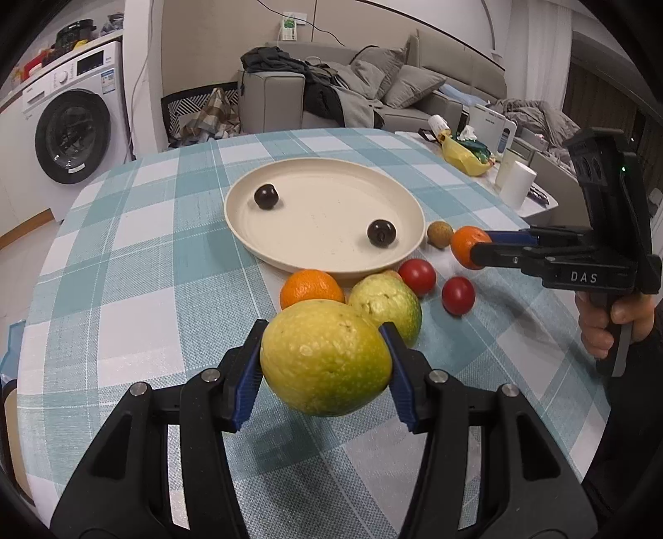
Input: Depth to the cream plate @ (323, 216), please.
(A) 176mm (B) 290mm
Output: (B)
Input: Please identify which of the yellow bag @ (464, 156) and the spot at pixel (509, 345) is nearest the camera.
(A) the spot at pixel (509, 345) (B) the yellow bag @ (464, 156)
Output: (A)
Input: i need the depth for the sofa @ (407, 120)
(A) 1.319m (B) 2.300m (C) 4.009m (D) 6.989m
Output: (A)
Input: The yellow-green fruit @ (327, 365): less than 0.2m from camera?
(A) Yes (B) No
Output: (A)
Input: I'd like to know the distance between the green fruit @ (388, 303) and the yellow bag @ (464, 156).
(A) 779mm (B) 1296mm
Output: (A)
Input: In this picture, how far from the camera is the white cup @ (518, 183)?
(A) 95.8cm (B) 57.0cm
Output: (B)
